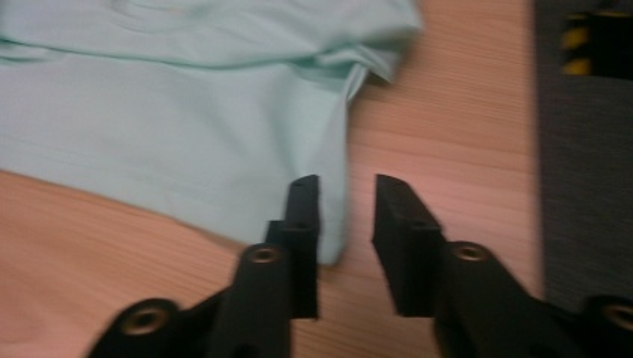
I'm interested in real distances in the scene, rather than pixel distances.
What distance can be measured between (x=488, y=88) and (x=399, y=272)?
0.146 metres

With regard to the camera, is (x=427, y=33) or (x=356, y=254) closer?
(x=356, y=254)

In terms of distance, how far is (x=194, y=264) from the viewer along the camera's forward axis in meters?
0.138

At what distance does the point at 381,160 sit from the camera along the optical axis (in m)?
0.163

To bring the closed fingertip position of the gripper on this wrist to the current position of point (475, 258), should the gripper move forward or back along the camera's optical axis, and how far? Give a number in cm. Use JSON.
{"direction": "back", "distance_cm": 4.4}

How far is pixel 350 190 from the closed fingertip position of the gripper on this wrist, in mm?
40

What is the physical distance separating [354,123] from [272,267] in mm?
126

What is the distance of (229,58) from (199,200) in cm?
10.0

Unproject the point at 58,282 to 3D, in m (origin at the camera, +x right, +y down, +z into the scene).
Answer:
(-0.118, 0.048, 0.147)

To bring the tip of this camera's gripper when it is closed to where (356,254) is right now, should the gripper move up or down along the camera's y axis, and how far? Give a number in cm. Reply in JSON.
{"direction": "down", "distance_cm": 2.3}

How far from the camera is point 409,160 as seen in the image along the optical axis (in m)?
0.161

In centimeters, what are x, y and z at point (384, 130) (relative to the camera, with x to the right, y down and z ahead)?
(3.6, -2.6, 17.2)

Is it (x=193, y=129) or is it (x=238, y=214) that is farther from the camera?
(x=193, y=129)

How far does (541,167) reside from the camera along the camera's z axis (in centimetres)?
15.1

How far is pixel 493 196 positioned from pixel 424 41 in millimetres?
115

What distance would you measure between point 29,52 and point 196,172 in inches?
8.00

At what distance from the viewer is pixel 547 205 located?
14.2cm

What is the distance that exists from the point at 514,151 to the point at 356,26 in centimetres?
10.6

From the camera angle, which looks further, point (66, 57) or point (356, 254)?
point (66, 57)

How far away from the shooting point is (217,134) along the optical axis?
0.587 feet

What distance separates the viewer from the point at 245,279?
0.201 feet

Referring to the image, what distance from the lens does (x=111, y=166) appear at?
6.98 inches

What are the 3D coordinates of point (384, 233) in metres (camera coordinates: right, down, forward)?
(0.019, 0.015, 0.089)

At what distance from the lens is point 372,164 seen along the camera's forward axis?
16.2 centimetres

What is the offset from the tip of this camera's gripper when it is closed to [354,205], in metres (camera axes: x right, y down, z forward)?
(0.008, 0.005, 0.032)

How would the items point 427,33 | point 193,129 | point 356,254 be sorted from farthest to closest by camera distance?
point 427,33
point 193,129
point 356,254

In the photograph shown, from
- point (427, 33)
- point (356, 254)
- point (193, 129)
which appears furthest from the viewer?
point (427, 33)
